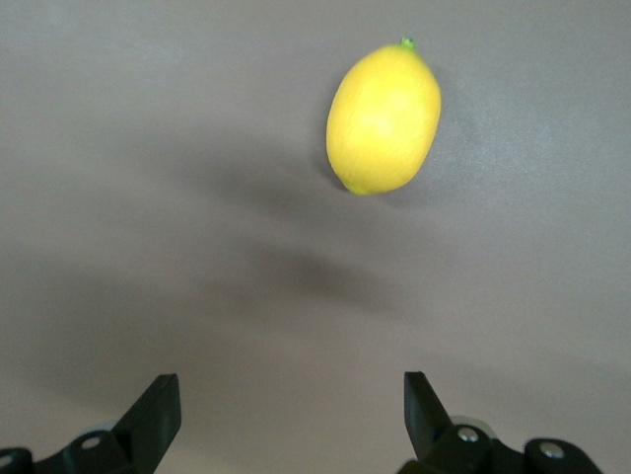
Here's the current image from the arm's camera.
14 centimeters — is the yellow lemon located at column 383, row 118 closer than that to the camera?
No
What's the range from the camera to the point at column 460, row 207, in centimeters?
24.7
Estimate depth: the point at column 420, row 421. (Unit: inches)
4.9
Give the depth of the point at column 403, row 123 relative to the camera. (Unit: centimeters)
18.7
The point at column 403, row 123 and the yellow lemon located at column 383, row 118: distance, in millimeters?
11
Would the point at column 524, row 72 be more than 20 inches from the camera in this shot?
No
